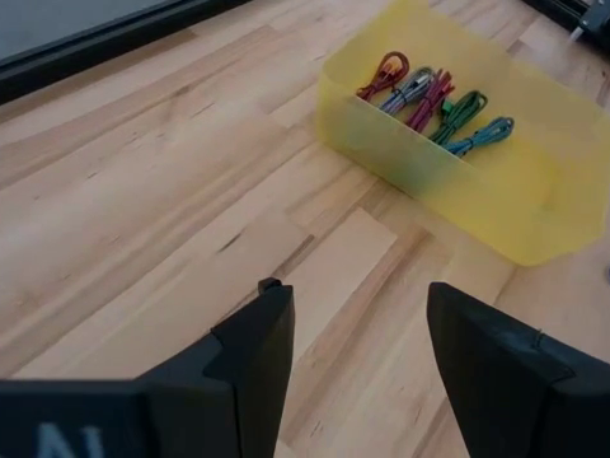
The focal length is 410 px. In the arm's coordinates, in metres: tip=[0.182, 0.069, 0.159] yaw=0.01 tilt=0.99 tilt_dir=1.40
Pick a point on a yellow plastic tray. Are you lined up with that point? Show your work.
Yellow plastic tray: pixel (557, 167)
Where the gripper would land, going straight down: (270, 426)
Gap right in the image ≈ 0.281 m
Gap up in the image ≈ 0.261 m
Image right, in the arm's axes = (cos(yaw), sin(yaw)) = (cos(0.01), sin(0.01)) = (1.000, 0.010)
Image up, in the arm's axes = (-sin(yaw), cos(yaw)) = (-0.010, 1.000)
Move = gap right × image right + gap up × image up = 0.281 × (1.000, 0.010) + 0.261 × (-0.010, 1.000) = (0.278, 0.264) m
Goal = tip + move = (0.182, 0.069) + (0.278, 0.264) = (0.460, 0.333) m
Distance to move = √(0.278² + 0.264²) = 0.383 m
Lined up (within 0.02 m)? 0.383 ≥ 0.02, so no
